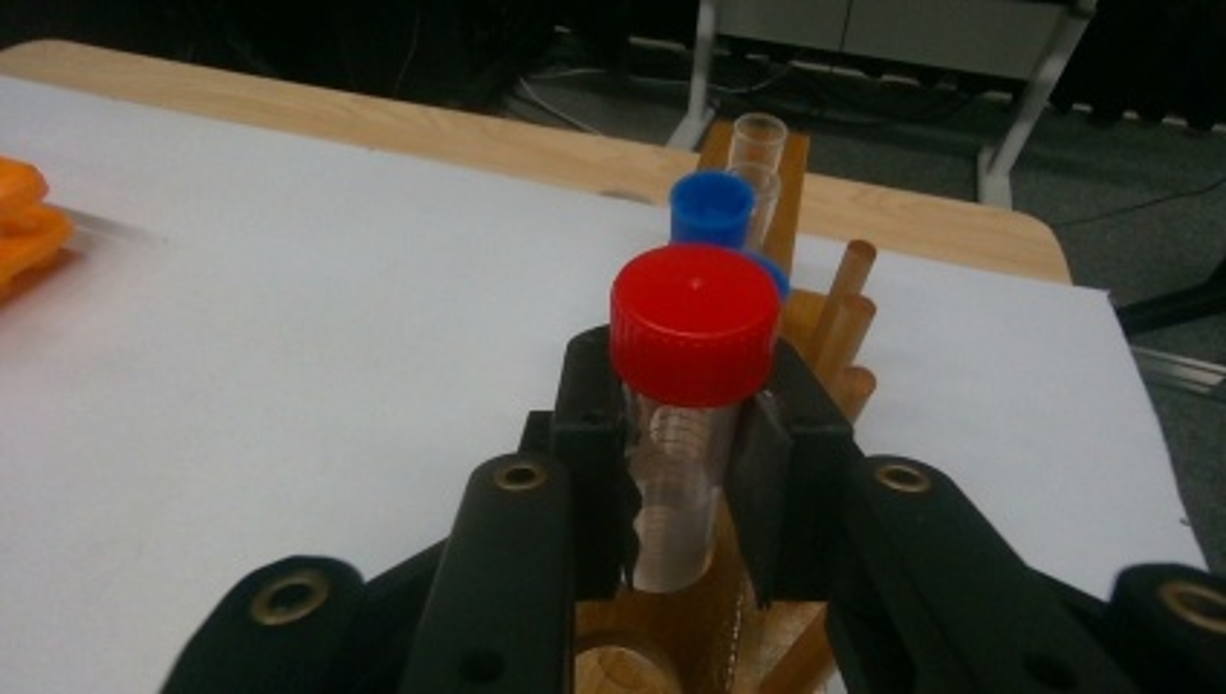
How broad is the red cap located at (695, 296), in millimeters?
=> 21 mm
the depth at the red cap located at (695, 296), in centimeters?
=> 8 cm
